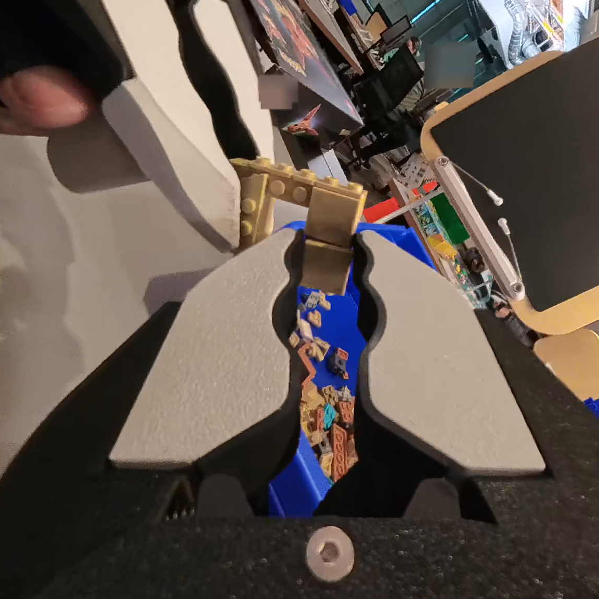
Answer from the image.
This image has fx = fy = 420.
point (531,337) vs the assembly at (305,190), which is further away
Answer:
point (531,337)
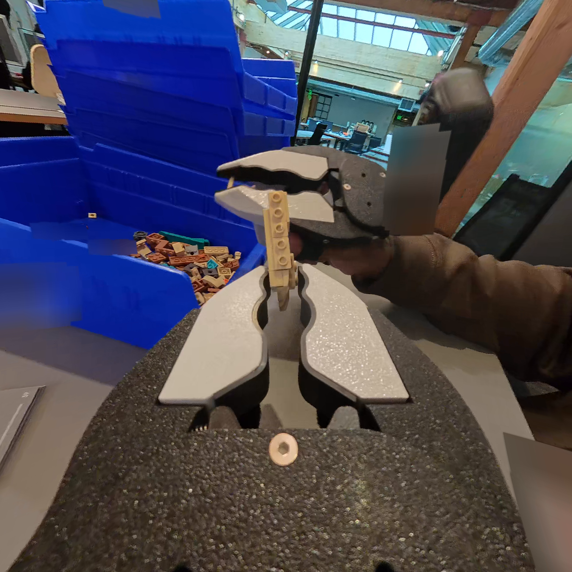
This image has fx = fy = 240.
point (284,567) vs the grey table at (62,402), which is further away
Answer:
grey table at (62,402)
